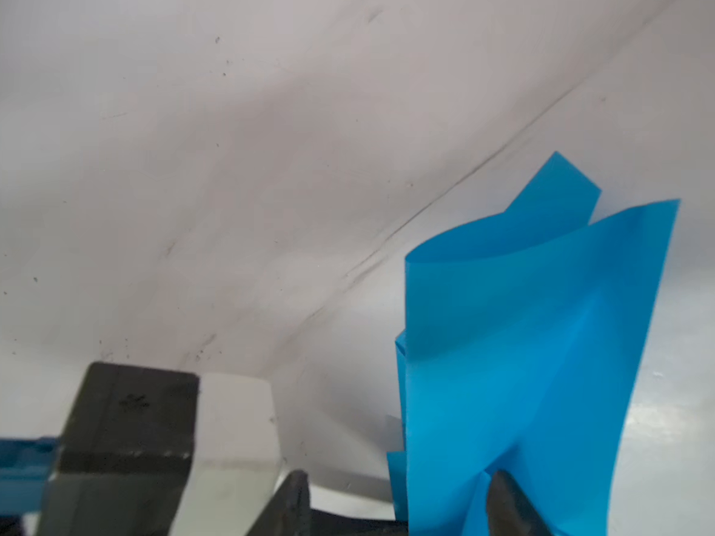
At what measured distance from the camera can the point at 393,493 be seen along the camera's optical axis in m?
0.194

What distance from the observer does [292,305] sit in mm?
200

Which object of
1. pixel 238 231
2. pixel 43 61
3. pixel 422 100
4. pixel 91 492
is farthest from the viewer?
pixel 43 61

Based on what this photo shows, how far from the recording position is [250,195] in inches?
7.79

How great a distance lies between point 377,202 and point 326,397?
0.096 m

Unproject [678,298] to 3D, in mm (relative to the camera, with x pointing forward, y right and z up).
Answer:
(121, 104, -9)

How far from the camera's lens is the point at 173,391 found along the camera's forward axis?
102 mm

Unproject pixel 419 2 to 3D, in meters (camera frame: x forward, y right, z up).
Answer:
(0.141, 0.023, 0.088)

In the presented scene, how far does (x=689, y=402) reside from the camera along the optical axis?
126 mm

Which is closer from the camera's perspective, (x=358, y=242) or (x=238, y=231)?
(x=358, y=242)

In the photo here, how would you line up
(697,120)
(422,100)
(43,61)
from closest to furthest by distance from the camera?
(697,120), (422,100), (43,61)

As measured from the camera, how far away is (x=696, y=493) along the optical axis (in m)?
0.131

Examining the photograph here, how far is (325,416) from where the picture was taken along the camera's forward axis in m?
0.207

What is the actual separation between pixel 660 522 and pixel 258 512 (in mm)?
144

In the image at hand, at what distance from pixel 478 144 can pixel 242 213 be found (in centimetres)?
11.7

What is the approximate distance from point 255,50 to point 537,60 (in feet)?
0.384

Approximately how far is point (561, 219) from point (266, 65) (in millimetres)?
134

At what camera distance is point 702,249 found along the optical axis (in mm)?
115

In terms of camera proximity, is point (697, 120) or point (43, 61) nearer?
point (697, 120)

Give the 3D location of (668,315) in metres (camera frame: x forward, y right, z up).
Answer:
(0.124, 0.102, -0.015)

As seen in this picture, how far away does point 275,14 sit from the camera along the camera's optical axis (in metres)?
0.170
